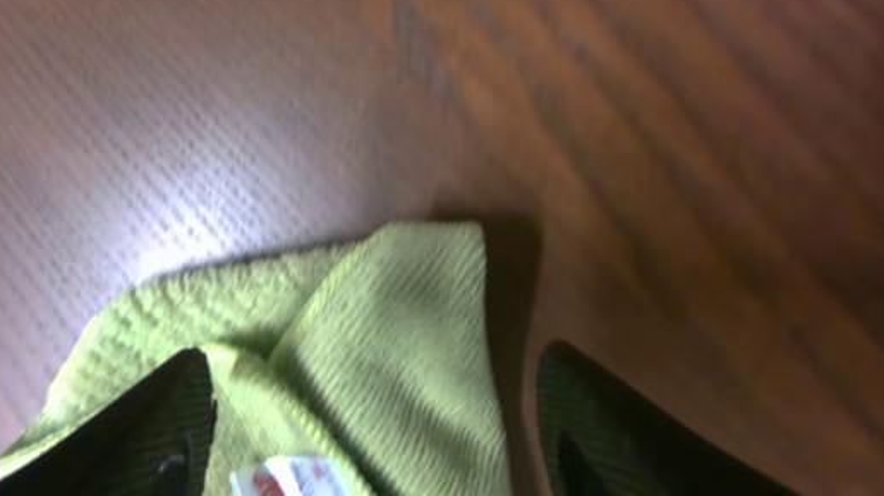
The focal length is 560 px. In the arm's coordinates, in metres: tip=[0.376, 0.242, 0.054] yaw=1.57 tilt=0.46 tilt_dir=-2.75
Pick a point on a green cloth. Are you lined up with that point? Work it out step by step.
Green cloth: at (337, 330)
Where the gripper would land: (400, 319)
Error right in the picture ≈ -0.017 m
Error up in the picture ≈ -0.003 m
Picture right, in the arm's axes = (cos(yaw), sin(yaw)) = (cos(1.57), sin(1.57)) = (0.001, 1.000)
Picture up, in the arm's axes = (-sin(yaw), cos(yaw)) = (-1.000, 0.001)
Move = error right · picture right + error up · picture up = -0.017 · (0.001, 1.000) + (-0.003) · (-1.000, 0.001) = (0.003, -0.017) m
Goal = tip + move = (0.376, 0.242) + (0.003, -0.017) = (0.379, 0.225) m
Distance to move = √(0.003² + (-0.017)²) = 0.017 m
Lined up (within 0.02 m)? 0.017 < 0.02, so yes
